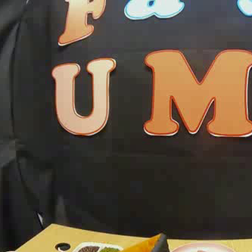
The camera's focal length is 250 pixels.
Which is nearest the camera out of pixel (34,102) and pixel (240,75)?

pixel (240,75)

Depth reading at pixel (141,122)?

936 mm

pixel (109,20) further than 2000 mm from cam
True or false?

false

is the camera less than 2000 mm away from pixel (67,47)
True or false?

true

